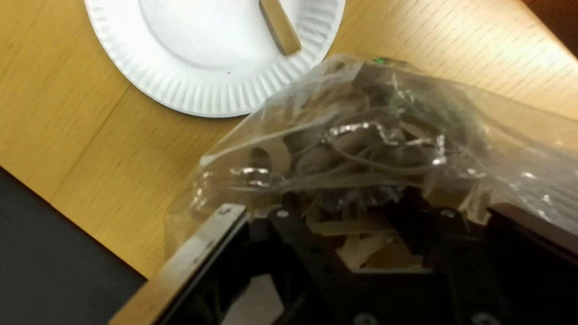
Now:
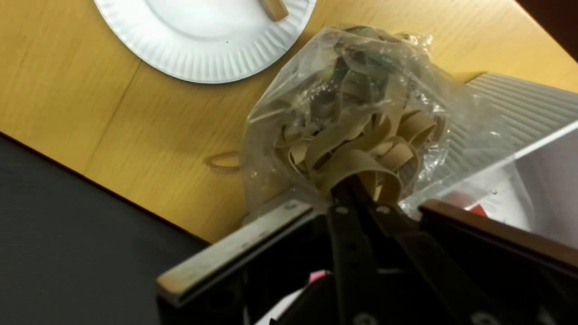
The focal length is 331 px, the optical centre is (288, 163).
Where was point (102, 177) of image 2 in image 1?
[69, 208]
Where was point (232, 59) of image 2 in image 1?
[231, 93]
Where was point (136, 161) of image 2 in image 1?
[110, 195]
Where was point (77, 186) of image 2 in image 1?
[40, 214]
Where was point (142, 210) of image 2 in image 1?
[109, 253]
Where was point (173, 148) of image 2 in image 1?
[153, 186]
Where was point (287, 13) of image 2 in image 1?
[300, 47]
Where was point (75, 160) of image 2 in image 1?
[43, 185]
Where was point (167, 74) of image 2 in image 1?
[156, 101]
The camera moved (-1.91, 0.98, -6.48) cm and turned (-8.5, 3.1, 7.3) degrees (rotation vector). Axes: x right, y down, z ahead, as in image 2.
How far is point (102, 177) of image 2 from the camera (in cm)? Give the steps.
Match in image 1: (69, 208)
Lens distortion: small
Without the rotation = (69, 208) rotated by (8.5, -3.1, -7.3) degrees = (51, 189)
Disparity in x = 51 − 102 = -51 px
Pixels from centre = 51 − 288 = -237 px
Depth = (focal length × move right − pixels from centre × move ahead) / disparity = (331 × (-1.91) − (-237) × (-6.48)) / (-51) = (-632.21 − 1535.76) / (-51) = -2167.97 / (-51) = 42.5 cm
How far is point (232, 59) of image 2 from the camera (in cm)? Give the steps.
Match in image 1: (231, 93)
Lens distortion: small
Without the rotation = (231, 93) rotated by (8.5, -3.1, -7.3) degrees = (197, 48)
Disparity in x = 197 − 232 = -35 px
Pixels from centre = 197 − 288 = -91 px
Depth = (focal length × move right − pixels from centre × move ahead) / disparity = (331 × (-1.91) − (-91) × (-6.48)) / (-35) = (-632.21 − 589.68) / (-35) = -1221.89 / (-35) = 34.9 cm
